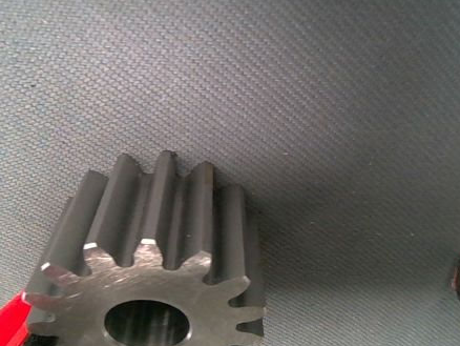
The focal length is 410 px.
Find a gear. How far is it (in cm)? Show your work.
Position in the image: (145, 286)
Edges: (30, 280), (258, 259)
Size in pixels = sqrt((258 - 30)**2 + (280 - 259)**2) = 229 px
Actual size ~ 3.9 cm
Depth = focal length * actual size / size in pixels = 410 * 3.9 / 229 = 7.0 cm
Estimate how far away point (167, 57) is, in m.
0.070
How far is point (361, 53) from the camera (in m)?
0.071
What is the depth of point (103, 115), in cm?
7.6
